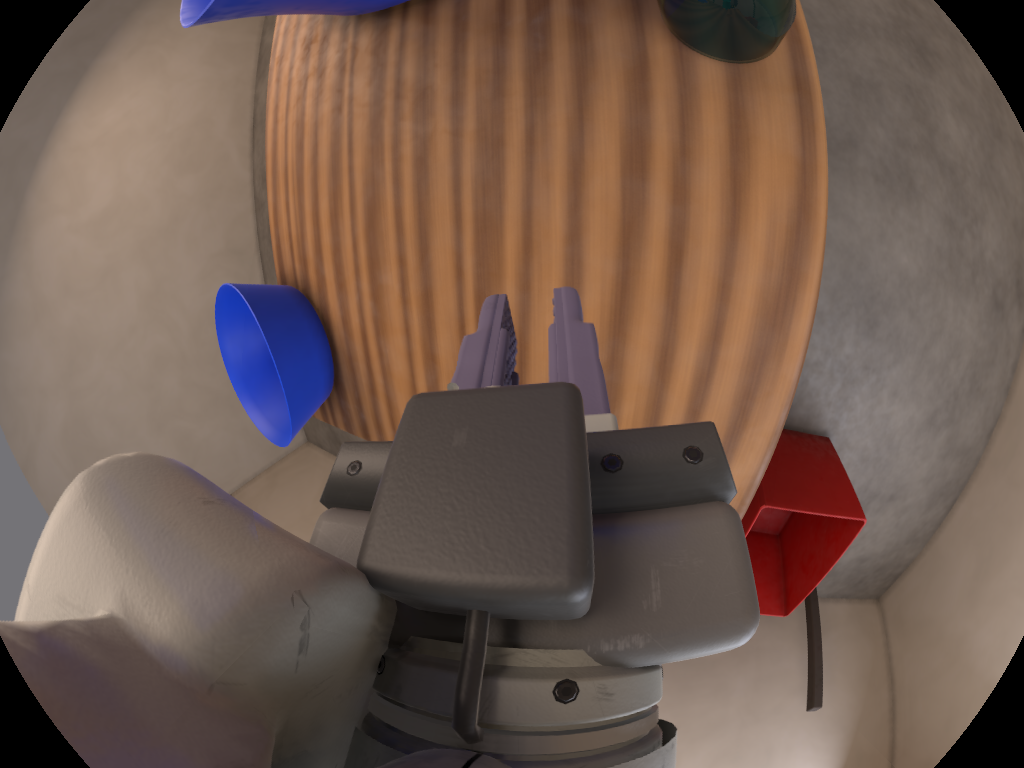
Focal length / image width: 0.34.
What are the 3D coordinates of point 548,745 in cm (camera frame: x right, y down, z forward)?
(0.5, 5.0, 2.9)

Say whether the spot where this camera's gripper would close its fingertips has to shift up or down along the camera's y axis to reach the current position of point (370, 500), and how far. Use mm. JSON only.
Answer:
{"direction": "down", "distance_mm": 57}

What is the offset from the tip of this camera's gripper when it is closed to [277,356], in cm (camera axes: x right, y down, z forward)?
(-37.1, -1.1, 28.9)

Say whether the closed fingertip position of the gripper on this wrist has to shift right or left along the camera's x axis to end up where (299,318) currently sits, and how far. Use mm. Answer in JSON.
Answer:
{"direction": "left", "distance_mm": 375}

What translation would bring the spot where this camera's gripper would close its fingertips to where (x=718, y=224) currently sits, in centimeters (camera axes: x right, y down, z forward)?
(17.8, -11.5, 9.6)

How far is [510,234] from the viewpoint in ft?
1.141

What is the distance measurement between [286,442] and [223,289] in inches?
12.82

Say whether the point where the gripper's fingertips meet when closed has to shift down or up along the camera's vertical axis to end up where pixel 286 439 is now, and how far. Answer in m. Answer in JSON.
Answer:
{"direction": "down", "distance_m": 0.142}

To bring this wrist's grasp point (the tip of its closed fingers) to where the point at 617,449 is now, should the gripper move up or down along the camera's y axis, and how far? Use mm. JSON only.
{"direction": "down", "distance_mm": 45}

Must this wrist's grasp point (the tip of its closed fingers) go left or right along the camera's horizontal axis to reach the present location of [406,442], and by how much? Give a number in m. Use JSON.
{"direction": "left", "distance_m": 0.027}

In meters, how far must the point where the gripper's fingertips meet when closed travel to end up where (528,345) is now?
0.241

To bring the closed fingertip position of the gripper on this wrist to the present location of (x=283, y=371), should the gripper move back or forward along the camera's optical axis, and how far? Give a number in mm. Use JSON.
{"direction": "forward", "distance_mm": 299}

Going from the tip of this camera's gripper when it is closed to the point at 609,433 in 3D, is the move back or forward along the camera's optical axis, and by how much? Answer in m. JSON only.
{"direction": "back", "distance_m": 0.082}

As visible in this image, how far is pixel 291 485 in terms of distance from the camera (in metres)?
2.225

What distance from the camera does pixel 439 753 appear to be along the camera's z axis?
2.4 cm

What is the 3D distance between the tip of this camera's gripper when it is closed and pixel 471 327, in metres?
0.275

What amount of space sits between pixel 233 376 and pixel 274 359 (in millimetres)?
332

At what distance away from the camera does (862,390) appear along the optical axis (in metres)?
0.780

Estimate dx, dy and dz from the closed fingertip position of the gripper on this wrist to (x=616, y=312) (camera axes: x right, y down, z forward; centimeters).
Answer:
(9.6, -4.2, 17.9)
